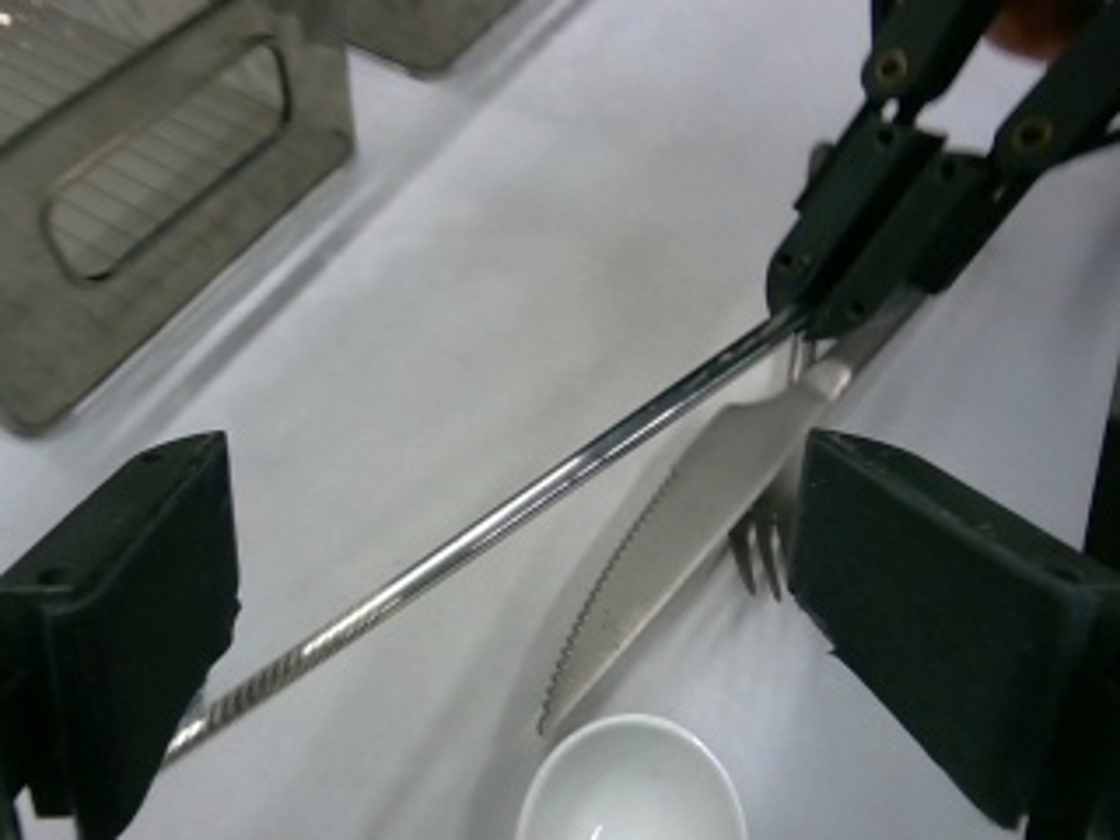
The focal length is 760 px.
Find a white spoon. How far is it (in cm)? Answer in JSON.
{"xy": [628, 785], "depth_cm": 14.8}
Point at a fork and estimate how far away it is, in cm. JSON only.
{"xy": [764, 544], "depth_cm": 18.9}
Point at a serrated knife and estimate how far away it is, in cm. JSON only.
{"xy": [673, 544], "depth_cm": 17.9}
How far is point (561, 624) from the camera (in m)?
0.181
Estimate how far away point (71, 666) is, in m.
0.062
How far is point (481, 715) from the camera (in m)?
0.170
